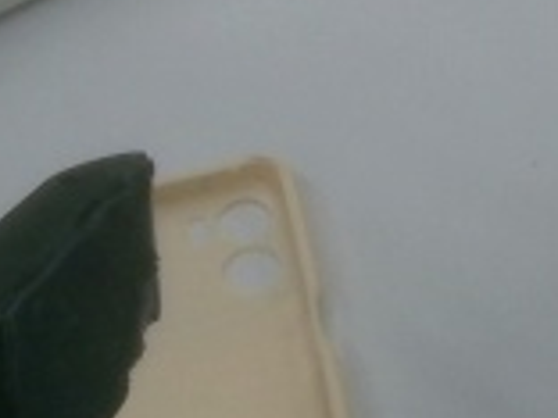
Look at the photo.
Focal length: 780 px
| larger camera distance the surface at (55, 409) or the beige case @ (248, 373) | The beige case @ (248, 373) |
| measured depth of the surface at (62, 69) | 33.6 cm |
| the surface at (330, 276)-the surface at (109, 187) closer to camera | The surface at (109, 187) |
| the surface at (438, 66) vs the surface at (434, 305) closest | The surface at (434, 305) |
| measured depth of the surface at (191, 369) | 23.0 cm |
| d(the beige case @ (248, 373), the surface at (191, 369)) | 1.7 cm |
